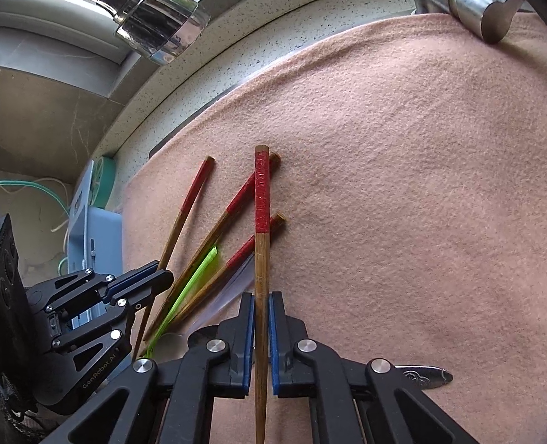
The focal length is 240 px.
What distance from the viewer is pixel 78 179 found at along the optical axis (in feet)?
1.536

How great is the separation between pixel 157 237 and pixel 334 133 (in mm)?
173

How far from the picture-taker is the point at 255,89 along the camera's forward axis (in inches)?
6.10

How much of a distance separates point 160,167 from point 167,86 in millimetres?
190

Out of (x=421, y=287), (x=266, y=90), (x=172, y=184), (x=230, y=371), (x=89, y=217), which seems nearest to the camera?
(x=230, y=371)

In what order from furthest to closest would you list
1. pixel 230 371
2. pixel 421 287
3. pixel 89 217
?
pixel 89 217 > pixel 421 287 > pixel 230 371

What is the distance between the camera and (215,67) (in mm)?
269

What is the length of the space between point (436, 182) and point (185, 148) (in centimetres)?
19.3

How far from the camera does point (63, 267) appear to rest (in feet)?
1.033

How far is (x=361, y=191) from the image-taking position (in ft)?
0.363

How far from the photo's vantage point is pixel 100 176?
1.234 ft

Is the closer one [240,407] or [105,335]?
[105,335]

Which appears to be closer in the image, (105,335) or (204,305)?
(105,335)

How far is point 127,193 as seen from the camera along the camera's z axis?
0.837 feet

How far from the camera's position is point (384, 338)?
0.306 feet

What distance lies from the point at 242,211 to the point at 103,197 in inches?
15.72

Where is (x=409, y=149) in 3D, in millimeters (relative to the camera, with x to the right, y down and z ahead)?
(66, -36, 99)

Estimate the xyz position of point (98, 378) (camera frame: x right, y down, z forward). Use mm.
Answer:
(-100, 89, 86)

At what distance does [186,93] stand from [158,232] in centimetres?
22.1

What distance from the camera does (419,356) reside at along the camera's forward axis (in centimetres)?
8.1

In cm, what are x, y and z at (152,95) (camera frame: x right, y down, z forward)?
(-19.3, -21.2, 31.1)

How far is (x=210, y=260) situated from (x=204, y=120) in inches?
4.65

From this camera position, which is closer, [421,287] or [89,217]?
[421,287]
